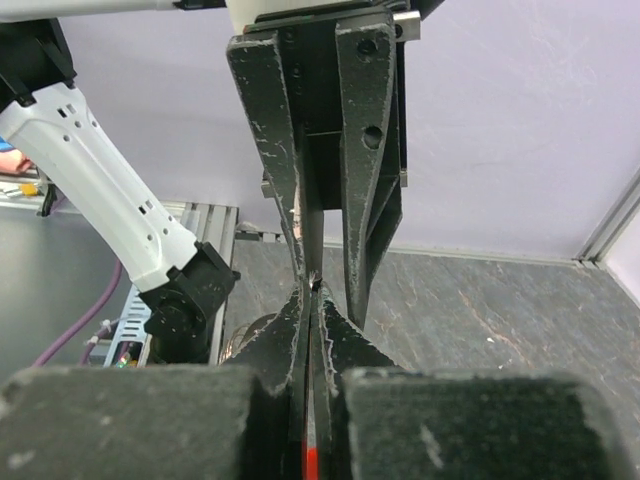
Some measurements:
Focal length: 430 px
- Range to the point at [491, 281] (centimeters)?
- Roughly 73 cm.
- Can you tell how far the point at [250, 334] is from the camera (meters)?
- Estimated at 0.56 m.
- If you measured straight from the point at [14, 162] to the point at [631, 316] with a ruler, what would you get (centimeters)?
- About 108 cm apart.
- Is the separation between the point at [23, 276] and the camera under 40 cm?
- no
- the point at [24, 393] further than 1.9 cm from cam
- yes
